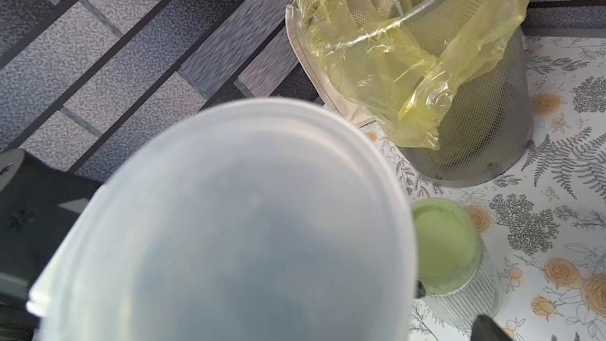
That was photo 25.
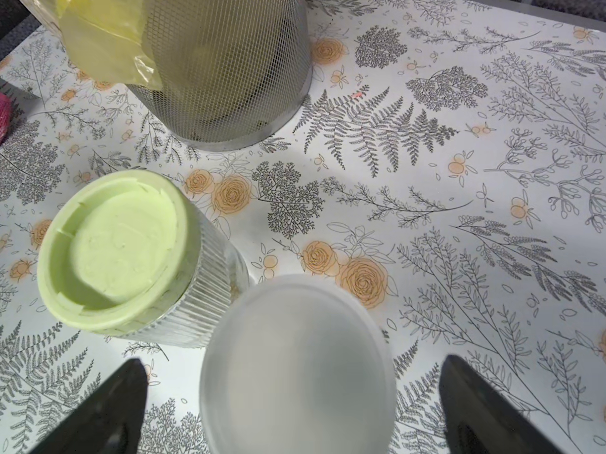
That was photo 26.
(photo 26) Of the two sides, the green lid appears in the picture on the left.
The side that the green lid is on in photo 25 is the right.
